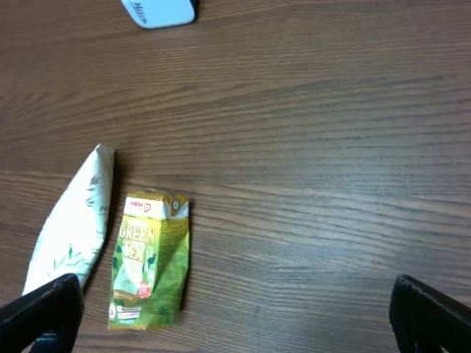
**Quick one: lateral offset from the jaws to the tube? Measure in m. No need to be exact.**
0.17 metres to the left

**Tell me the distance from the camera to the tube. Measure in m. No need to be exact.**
0.33 metres

